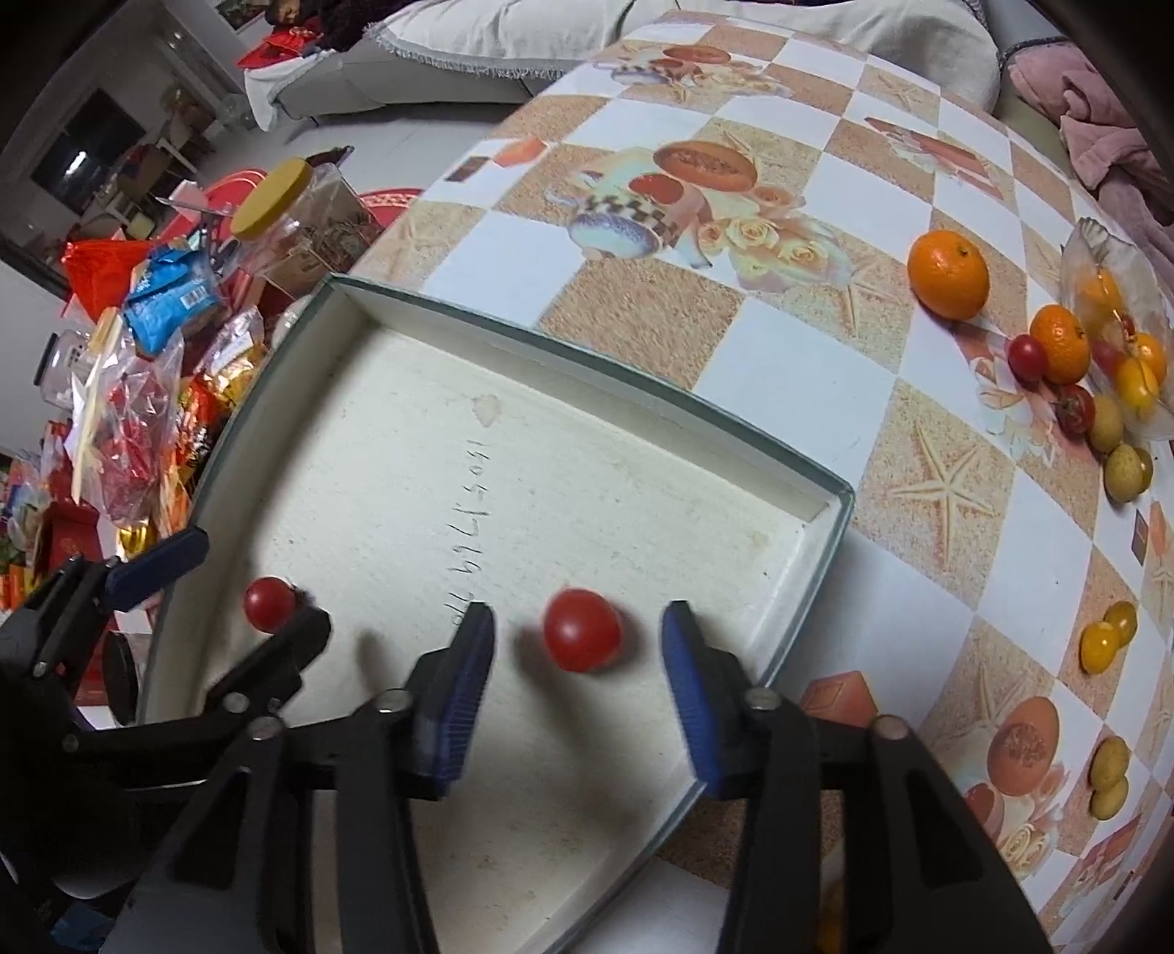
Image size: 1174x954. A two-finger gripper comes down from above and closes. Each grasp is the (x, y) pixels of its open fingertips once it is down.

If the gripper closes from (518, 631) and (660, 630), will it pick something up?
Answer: Yes

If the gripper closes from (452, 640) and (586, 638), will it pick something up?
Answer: No

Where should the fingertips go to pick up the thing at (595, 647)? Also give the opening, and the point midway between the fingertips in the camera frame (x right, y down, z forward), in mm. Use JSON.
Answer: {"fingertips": [[517, 629], [661, 624]], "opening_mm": 43, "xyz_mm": [3, 37, 129]}

